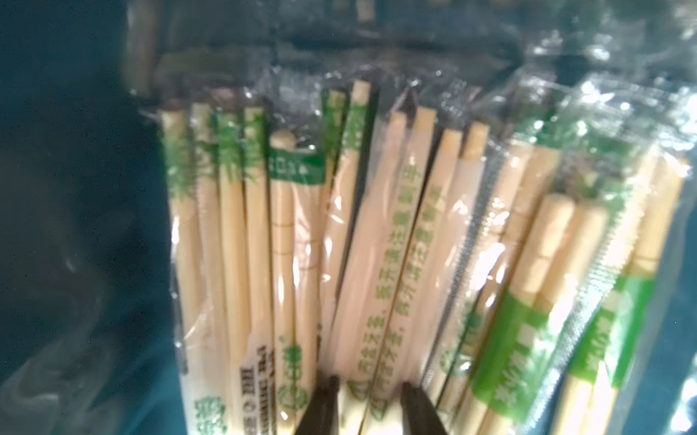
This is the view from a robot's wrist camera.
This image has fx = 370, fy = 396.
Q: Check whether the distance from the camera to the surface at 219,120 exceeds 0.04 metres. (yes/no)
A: yes
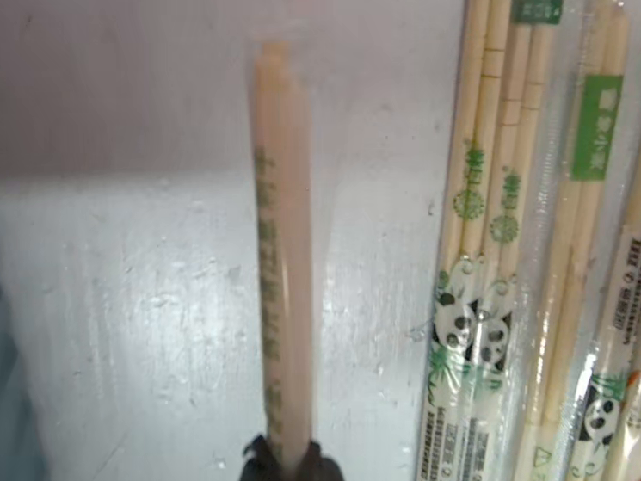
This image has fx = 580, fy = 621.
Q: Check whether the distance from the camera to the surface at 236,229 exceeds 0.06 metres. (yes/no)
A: yes
